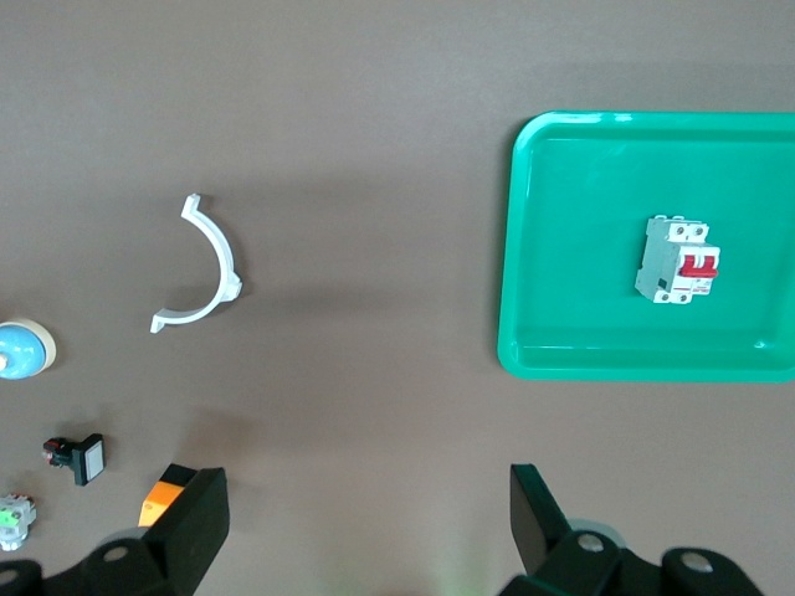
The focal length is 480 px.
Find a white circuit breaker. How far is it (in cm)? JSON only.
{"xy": [677, 272], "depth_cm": 42.2}
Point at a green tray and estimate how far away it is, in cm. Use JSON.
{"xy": [591, 173], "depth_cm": 46.0}
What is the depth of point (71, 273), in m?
0.499
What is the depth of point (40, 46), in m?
0.430
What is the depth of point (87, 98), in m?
0.444
